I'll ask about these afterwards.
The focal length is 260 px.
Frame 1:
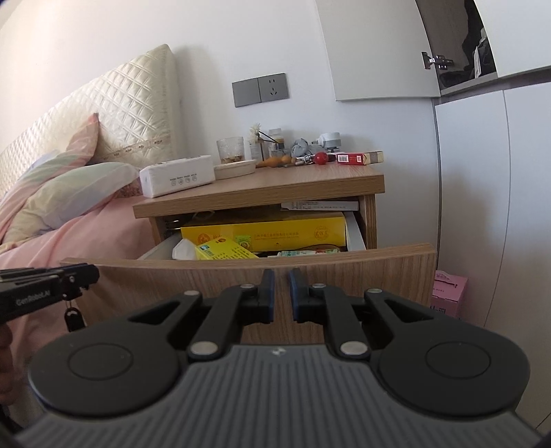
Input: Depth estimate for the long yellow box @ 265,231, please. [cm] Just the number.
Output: 40.5
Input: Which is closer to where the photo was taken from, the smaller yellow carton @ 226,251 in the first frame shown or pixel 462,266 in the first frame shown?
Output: smaller yellow carton @ 226,251 in the first frame shown
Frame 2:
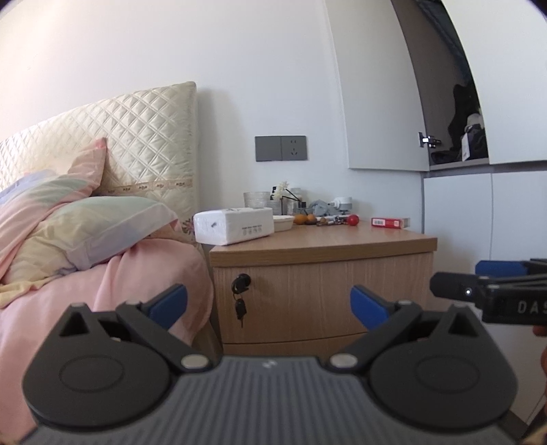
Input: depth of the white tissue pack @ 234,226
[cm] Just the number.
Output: 43.5
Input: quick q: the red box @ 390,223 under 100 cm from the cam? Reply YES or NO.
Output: YES
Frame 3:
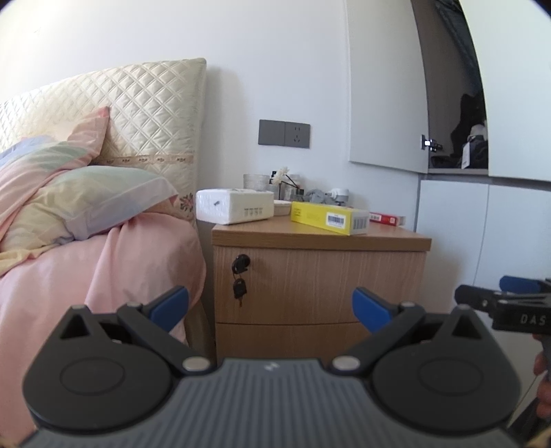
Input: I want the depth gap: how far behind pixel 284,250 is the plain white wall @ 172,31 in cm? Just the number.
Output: 27.8
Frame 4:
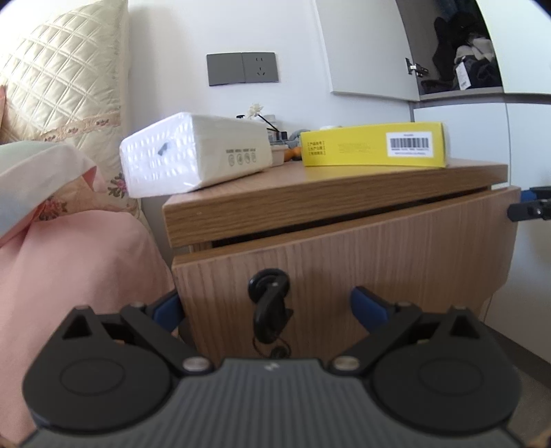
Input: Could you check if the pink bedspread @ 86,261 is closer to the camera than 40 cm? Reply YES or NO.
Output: YES
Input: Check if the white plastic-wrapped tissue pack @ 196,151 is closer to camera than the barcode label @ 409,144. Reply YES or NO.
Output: YES
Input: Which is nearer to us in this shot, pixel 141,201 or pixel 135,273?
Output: pixel 135,273
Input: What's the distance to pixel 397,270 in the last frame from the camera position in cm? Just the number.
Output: 15.1
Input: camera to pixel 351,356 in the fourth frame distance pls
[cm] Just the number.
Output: 6.2
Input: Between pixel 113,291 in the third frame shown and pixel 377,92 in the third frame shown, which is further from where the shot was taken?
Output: pixel 377,92 in the third frame shown
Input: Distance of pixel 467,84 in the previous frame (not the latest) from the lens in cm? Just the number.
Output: 79.7
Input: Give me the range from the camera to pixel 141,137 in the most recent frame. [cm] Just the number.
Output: 17.8
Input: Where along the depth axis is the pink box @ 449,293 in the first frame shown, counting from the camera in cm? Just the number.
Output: 53.7
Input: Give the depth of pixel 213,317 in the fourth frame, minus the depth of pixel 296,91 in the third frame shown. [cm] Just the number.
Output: -66.9
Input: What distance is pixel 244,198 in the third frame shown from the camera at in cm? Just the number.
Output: 45.1
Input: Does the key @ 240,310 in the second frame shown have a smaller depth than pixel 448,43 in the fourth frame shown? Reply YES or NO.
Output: YES
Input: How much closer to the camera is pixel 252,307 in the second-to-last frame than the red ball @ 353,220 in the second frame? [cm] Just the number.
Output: 20.7
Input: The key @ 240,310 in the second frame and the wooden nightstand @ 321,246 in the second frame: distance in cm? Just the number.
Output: 16.1
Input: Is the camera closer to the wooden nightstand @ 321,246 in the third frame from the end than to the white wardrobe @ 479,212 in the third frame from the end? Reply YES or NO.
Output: YES
